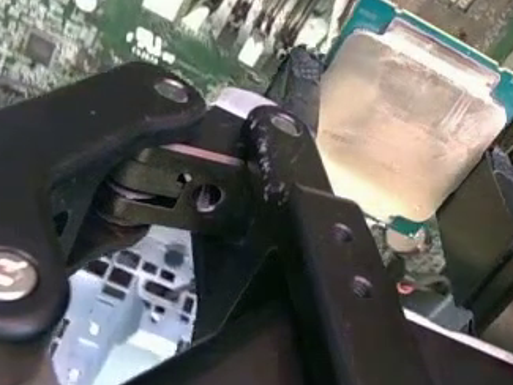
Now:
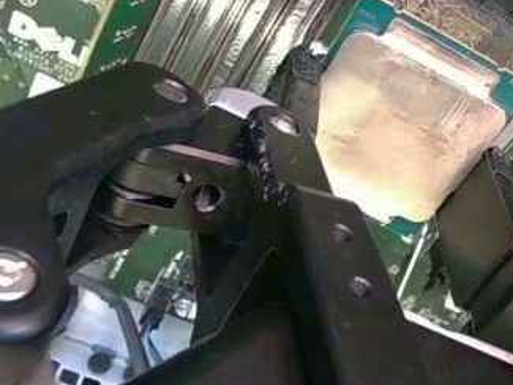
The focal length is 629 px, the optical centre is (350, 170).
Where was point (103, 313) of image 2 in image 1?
hidden
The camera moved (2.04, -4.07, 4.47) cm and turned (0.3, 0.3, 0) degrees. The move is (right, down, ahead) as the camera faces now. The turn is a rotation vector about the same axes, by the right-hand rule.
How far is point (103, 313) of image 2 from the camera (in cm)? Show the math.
Same point in image 1: hidden, so can't triangulate
Estimated depth ≈ 27.4 cm
